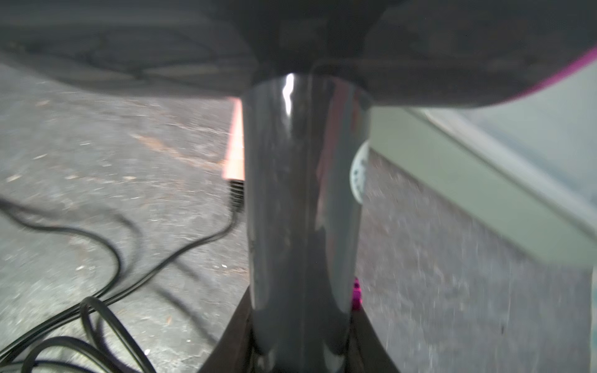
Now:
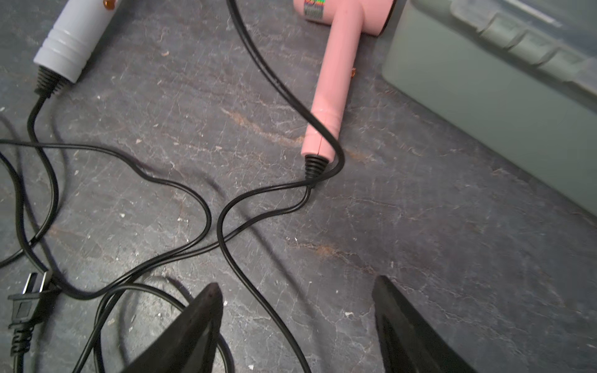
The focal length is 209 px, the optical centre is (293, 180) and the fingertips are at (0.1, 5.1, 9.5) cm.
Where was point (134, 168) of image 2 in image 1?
[8, 217]
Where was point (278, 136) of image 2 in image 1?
[200, 160]
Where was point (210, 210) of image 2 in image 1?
[121, 251]
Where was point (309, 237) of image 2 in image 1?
[238, 262]
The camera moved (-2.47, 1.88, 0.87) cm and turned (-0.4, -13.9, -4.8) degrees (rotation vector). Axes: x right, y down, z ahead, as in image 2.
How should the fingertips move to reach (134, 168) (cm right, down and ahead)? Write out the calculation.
In image 1: (8, 217)
Lens distortion: small, but non-square pixels can throw off triangulation
Depth: about 21.2 cm
Right of the camera = (x - centre x) * depth / focal length = (134 - 293) * 21.2 / 209 = -16.1 cm
Down from the camera = (y - centre y) * depth / focal length = (168 - 180) * 21.2 / 209 = -1.2 cm
Offset = (right, down, depth) - fingertips = (-16.1, -1.2, 21.2) - (0.1, 5.1, 9.5) = (-16.2, -6.3, 11.7) cm
If I closed now, would that point be between the fingertips? no
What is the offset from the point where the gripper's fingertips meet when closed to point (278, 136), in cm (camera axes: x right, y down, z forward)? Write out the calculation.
In image 1: (200, 160)
Lens distortion: small
Without the rotation = (200, 160) rotated by (0.4, 13.9, 4.8) degrees = (258, 155)
Disparity in x = 258 - 278 = -20 px
Pixels from centre = 258 - 293 = -35 px
Depth = (focal length * move right - pixels from centre * move ahead) / disparity = (209 * (-2.47) - (-35) * 0.87) / (-20) = (-516.23 - (-30.45)) / (-20) = -485.78 / (-20) = 24.3 cm
Right of the camera: about -1.8 cm
Down from the camera: about -4.8 cm
Offset = (right, down, depth) - fingertips = (-1.8, -4.8, 24.3) - (0.1, 5.1, 9.5) = (-1.9, -9.9, 14.8) cm
If I closed now, would that point be between the fingertips? no
